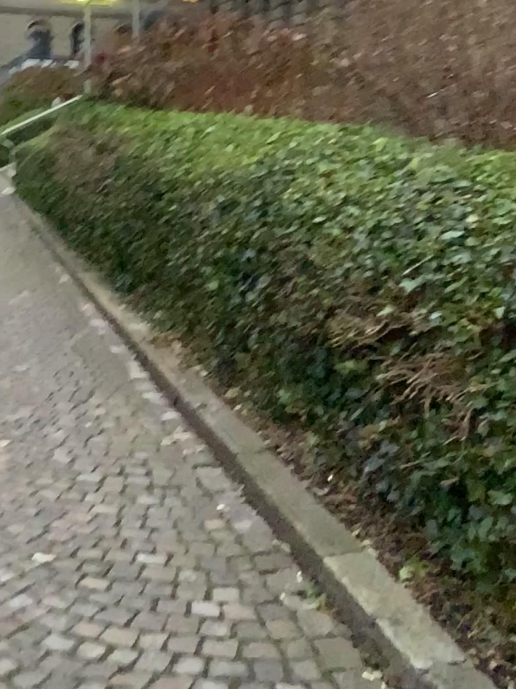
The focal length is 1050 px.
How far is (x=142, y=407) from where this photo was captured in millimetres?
4986

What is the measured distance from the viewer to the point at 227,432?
463 centimetres

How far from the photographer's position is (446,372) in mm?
3376

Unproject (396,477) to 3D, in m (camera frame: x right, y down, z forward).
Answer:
(0.45, 0.43, 3.52)

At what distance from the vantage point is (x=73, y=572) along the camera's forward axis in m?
3.41

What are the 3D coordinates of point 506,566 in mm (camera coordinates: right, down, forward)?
(655, 581, 2900)

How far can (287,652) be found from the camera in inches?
117

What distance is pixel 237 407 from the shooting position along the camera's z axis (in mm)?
4837

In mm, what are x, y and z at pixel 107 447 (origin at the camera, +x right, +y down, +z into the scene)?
(-634, 429, 4511)

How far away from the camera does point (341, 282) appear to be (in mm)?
4225

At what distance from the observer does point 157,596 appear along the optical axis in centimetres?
326

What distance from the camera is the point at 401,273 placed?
12.1ft
